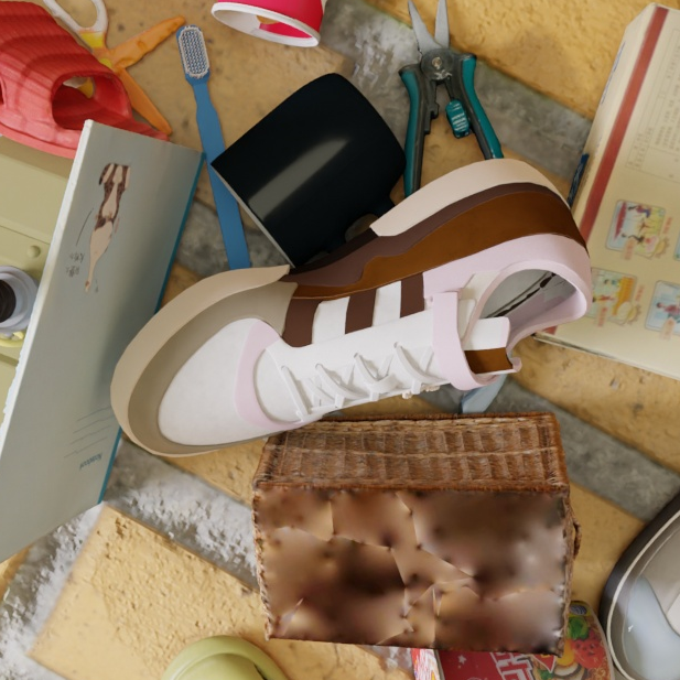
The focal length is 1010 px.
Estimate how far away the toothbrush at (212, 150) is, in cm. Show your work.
Opposite edges: (187, 25), (241, 268)
True size parallel to the image plane ≈ 16.3 cm
Apparent size = sqrt((241 - 187)^2 + (268 - 25)^2) = 249 px
Depth = focal length * true size / apparent size = 1010 * 16.3 / 249 = 66.1 cm
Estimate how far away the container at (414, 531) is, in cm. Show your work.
Opposite edges: (253, 531), (579, 531)
True size parallel to the image plane ≈ 19.9 cm
Apparent size = 579 - 253 = 326 px
Depth = focal length * true size / apparent size = 1010 * 19.9 / 326 = 61.7 cm
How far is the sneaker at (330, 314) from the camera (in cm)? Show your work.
Opposite edges: (121, 430), (579, 230)
True size parallel to the image plane ≈ 28.6 cm
Apparent size = sqrt((579 - 121)^2 + (430 - 230)^2) = 500 px
Depth = focal length * true size / apparent size = 1010 * 28.6 / 500 = 57.8 cm
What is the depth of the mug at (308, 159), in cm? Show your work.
Opposite edges: (256, 222), (384, 119)
True size parallel to the image plane ≈ 10.2 cm
Apparent size = sqrt((384 - 256)^2 + (222 - 119)^2) = 164 px
Depth = focal length * true size / apparent size = 1010 * 10.2 / 164 = 62.8 cm
